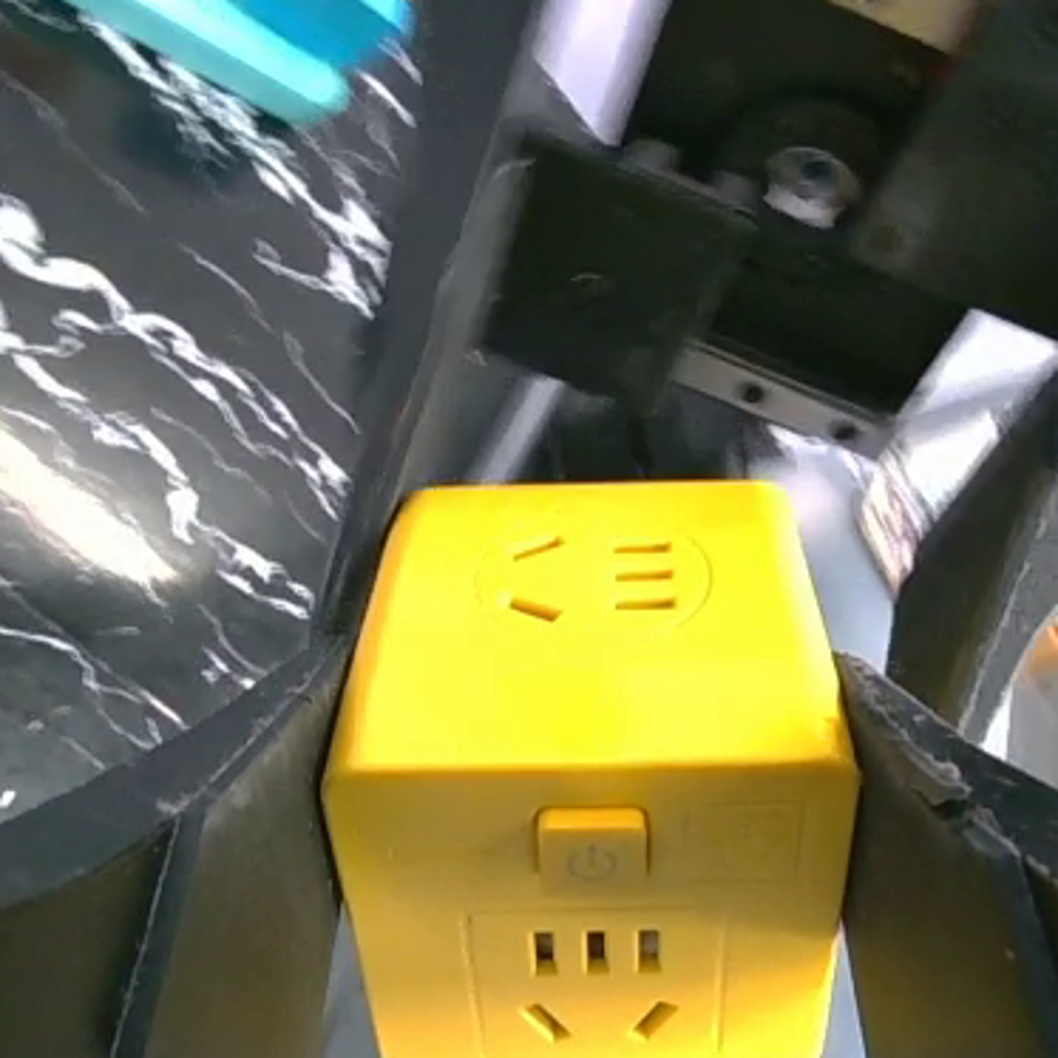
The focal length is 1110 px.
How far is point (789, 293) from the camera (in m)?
0.203
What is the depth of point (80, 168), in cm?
47.1
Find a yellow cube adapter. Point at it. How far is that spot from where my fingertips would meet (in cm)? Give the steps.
Where the fingertips would meet: at (594, 667), depth: about 14.9 cm
Yellow cube adapter: at (588, 784), depth: about 11.7 cm
Forward = object depth - fingertip depth = 11.7 - 14.9 = -3.2 cm
Right of the fingertips: about 0.0 cm
Down from the fingertips: about 0.8 cm
Total distance = sqrt(forward^2 + right^2 + down^2) = sqrt((-3.2)^2 + 0.0^2 + 0.8^2) = 3.3 cm
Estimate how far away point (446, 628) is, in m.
0.132
